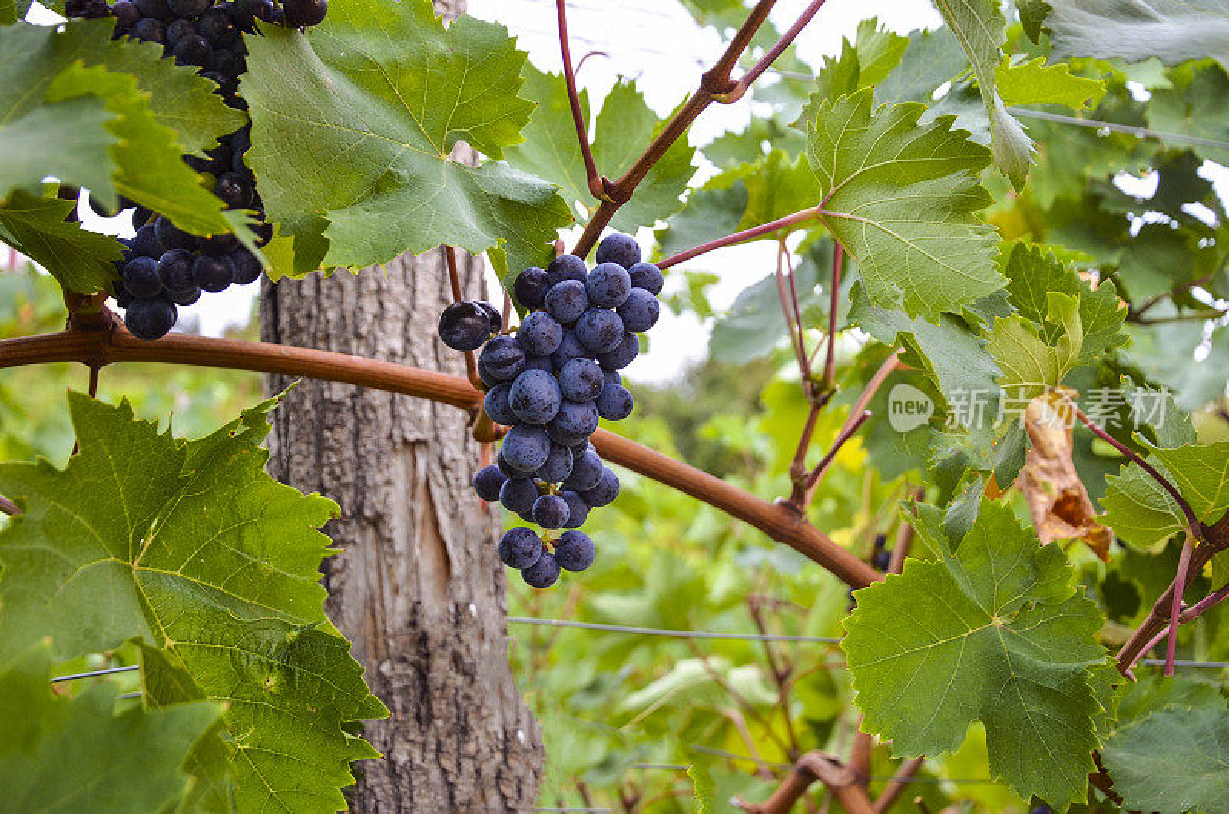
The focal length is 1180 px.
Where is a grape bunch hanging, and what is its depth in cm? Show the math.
Pixel: (556, 397)
Edges: (526, 581), (602, 240)
Apparent size = √((602 − 526)² + (581 − 240)²) = 349 px
Actual size ≈ 11.8 cm
Depth = focal length × actual size ÷ apparent size = 1180 × 11.8 ÷ 349 = 39.9 cm
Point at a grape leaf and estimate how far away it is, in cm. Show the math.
Pixel: (983, 658)
Edges: (904, 572), (1088, 771)
Apparent size = √((1088 − 904)² + (771 − 572)²) = 271 px
Actual size ≈ 10.6 cm
Depth = focal length × actual size ÷ apparent size = 1180 × 10.6 ÷ 271 = 46.2 cm
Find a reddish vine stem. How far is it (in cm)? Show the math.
Pixel: (739, 237)
Edges: (658, 264), (816, 211)
Apparent size = √((816 − 658)² + (264 − 211)²) = 167 px
Actual size ≈ 6.1 cm
Depth = focal length × actual size ÷ apparent size = 1180 × 6.1 ÷ 167 = 43.1 cm
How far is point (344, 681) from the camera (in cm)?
40.0
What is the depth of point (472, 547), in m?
0.565
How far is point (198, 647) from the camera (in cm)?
38.9
